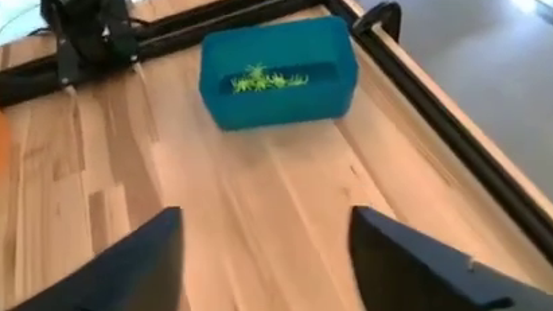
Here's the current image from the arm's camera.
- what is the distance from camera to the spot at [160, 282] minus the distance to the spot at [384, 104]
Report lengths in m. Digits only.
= -0.475
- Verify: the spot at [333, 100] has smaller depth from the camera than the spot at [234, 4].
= yes
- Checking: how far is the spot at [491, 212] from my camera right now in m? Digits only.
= 0.451
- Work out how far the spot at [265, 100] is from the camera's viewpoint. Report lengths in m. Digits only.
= 0.511
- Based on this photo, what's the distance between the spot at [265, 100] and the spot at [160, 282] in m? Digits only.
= 0.440
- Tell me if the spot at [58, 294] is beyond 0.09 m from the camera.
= no
